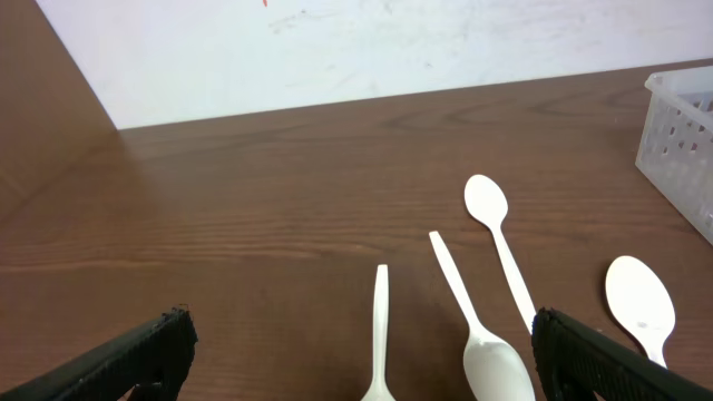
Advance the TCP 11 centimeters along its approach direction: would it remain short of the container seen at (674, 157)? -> yes
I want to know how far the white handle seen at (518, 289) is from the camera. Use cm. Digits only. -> 27.5
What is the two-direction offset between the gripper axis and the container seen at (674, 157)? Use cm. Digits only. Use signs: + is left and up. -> (-26.6, -2.8)
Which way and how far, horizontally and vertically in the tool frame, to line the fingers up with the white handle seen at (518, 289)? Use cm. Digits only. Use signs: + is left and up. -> (-12.2, -10.9)
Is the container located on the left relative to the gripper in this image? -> no
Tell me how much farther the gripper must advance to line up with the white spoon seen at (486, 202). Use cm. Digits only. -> 24.2
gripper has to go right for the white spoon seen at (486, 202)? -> yes
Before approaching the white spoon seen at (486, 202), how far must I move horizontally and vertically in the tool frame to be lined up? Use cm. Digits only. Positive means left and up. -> (-12.3, -8.2)
